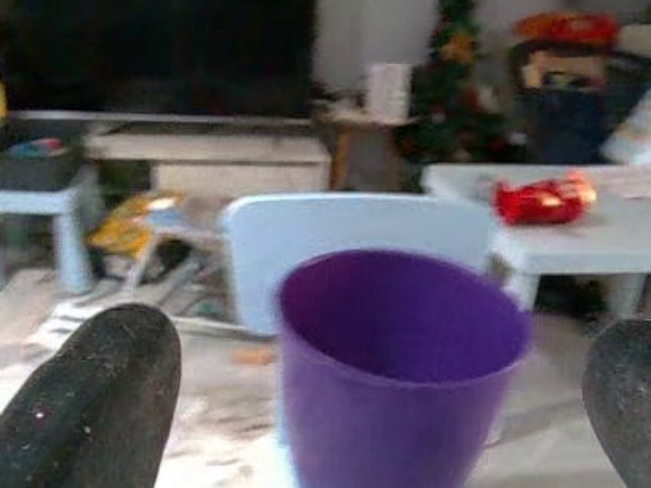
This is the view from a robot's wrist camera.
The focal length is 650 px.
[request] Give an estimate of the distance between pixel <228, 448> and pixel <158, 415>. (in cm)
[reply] I'd say 122.7 cm.
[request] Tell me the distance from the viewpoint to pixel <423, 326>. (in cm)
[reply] Depth: 82.3 cm.
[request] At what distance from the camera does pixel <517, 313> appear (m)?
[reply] 0.719 m or so.
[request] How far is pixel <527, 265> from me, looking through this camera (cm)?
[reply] Its depth is about 113.1 cm.
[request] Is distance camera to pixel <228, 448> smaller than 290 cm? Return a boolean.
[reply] True
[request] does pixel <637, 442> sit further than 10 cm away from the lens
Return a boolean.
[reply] False
